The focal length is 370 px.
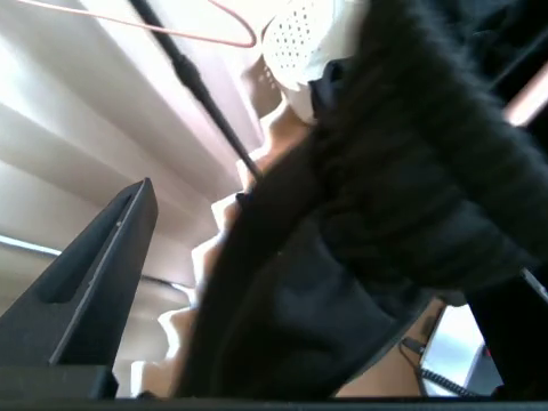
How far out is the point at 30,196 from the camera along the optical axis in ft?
2.381

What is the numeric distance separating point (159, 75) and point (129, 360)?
902mm

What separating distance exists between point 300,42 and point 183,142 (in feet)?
2.000

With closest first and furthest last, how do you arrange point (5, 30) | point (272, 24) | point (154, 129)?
1. point (5, 30)
2. point (154, 129)
3. point (272, 24)

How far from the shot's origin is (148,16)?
503 mm

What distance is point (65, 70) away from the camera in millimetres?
717

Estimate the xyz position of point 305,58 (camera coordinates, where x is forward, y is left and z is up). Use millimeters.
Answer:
(1409, -120, 556)

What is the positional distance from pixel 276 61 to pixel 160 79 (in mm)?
531

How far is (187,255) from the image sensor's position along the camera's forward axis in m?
1.352

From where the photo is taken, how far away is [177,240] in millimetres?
1285

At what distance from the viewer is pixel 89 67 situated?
74.3 cm

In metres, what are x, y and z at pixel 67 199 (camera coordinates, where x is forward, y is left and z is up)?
(0.824, 0.461, 0.014)

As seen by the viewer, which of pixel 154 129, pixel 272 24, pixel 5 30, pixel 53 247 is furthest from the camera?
pixel 272 24

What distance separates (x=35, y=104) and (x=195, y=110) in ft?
1.556

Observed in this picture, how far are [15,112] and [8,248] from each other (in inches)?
10.05

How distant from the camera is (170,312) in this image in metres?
1.342

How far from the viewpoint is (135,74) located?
81.2cm

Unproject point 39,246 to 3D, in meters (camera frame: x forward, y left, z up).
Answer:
(0.741, 0.474, -0.082)

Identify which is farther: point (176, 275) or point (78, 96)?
point (176, 275)

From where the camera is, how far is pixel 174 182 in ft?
3.736

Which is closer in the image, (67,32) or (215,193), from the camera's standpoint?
(67,32)

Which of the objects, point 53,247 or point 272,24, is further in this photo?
point 272,24

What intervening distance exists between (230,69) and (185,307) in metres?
0.838
